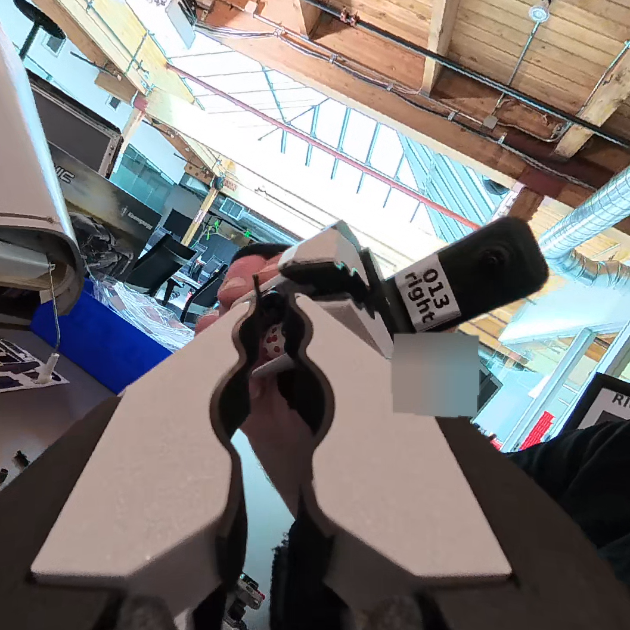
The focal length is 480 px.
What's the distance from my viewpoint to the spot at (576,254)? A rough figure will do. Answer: The camera is 492 centimeters from the spot at (576,254).
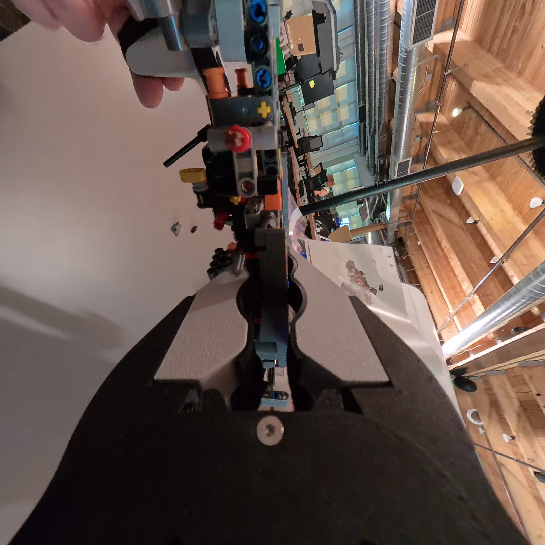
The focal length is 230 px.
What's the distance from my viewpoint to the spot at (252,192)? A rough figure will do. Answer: The camera is 9 centimeters from the spot at (252,192).
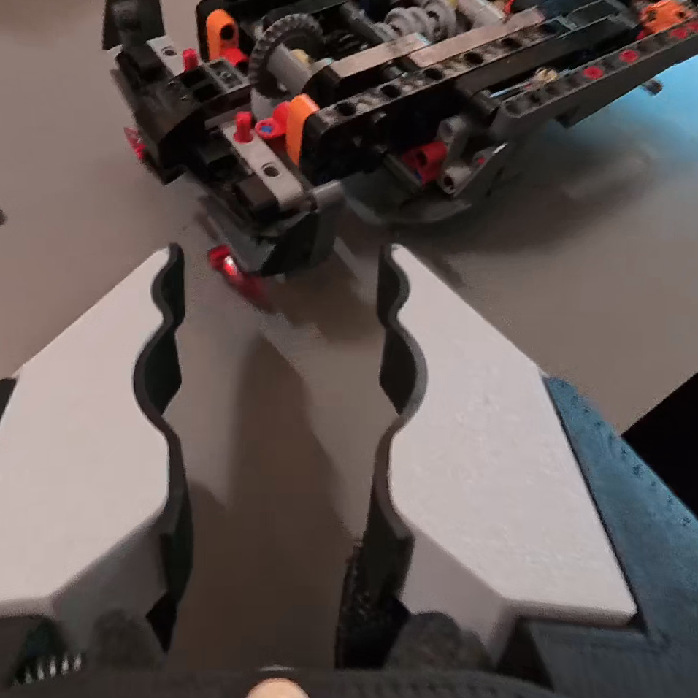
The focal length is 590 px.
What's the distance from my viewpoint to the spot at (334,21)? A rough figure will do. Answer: The camera is 19 centimeters from the spot at (334,21).
